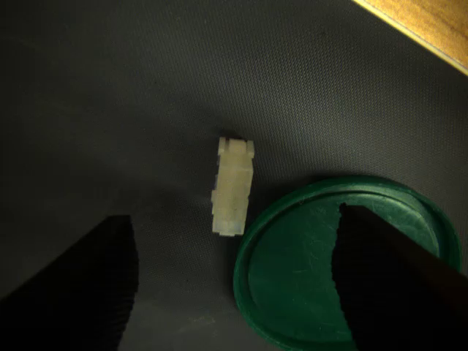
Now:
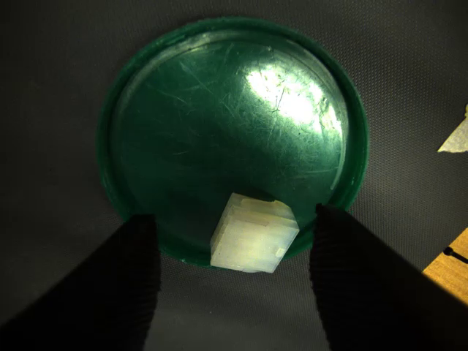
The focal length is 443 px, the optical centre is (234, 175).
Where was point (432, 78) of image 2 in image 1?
out of view
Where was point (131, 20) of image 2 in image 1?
[282, 166]
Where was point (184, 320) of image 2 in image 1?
out of view
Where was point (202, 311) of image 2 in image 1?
out of view
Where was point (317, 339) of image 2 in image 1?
out of view
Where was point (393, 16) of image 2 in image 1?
out of view
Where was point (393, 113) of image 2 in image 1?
out of view
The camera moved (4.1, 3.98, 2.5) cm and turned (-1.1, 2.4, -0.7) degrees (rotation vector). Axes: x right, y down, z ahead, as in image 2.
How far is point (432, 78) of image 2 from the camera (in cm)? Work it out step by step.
Match in image 1: out of view, so can't triangulate
Depth: about 14.3 cm
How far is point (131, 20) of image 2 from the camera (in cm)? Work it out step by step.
Match in image 1: (282, 166)
Lens distortion: small
Without the rotation = (282, 166) rotated by (1.1, -2.4, 0.7) degrees = (263, 158)
Disparity in y = 158 - 20 = 138 px
Pixels from centre = 158 - 175 = -17 px
Depth = (focal length * move down - pixels from centre * move ahead) / disparity = (443 * 3.98 - (-17) * 2.5) / 138 = (1763.14 - (-42.5)) / 138 = 1805.64 / 138 = 13.1 cm
